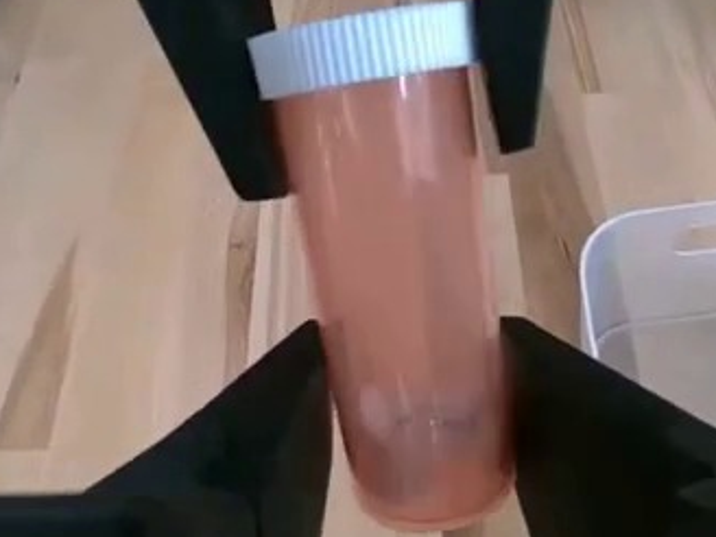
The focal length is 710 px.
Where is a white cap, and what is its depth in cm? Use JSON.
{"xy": [402, 40], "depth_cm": 7.5}
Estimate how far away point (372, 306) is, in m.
0.09
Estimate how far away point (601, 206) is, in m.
0.34
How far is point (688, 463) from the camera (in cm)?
6.2
